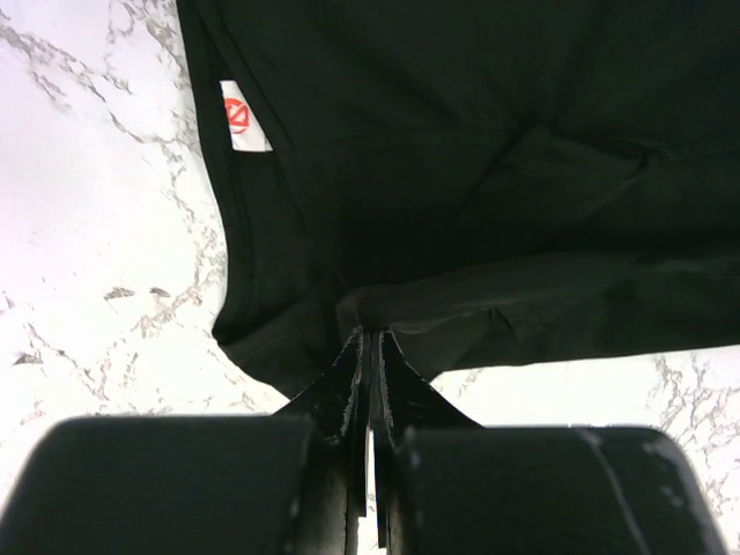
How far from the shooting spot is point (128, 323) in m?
0.236

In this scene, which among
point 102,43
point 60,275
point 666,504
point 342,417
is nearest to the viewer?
point 666,504

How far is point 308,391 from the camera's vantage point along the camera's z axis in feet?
0.304

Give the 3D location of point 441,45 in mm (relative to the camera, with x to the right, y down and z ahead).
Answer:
(29, -104, 200)

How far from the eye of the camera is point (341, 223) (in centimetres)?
22.4

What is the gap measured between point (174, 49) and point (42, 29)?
5.2cm

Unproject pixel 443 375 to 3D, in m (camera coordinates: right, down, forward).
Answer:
(0.039, 0.056, 0.268)

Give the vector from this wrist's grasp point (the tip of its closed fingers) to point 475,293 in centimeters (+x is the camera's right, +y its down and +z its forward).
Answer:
(4.9, -1.2, 6.6)

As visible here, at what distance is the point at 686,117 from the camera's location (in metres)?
0.222

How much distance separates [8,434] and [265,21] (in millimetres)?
261

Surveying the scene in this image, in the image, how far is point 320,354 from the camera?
247 millimetres

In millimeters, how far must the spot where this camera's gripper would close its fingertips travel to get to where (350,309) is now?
76

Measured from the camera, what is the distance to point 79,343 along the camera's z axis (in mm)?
237

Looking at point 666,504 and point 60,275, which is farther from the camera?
point 60,275

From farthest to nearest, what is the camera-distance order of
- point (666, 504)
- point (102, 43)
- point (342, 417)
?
point (102, 43), point (342, 417), point (666, 504)

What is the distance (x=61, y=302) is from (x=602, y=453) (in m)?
0.264

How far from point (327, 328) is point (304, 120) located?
105 millimetres

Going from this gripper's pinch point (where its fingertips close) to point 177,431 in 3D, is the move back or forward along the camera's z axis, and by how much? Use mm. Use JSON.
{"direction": "back", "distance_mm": 116}

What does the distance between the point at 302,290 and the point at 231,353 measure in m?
0.050

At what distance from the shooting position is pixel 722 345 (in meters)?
0.273

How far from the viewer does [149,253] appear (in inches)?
8.84

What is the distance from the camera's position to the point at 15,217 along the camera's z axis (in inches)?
8.34

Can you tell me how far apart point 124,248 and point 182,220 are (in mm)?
33

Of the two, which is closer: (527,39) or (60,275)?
(527,39)

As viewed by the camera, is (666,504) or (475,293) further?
(475,293)

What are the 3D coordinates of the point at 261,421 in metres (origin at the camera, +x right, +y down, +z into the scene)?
(-0.009, 0.011, 0.034)

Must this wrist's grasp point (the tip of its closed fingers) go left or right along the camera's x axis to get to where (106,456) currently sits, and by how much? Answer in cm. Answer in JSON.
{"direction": "left", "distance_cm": 1.8}
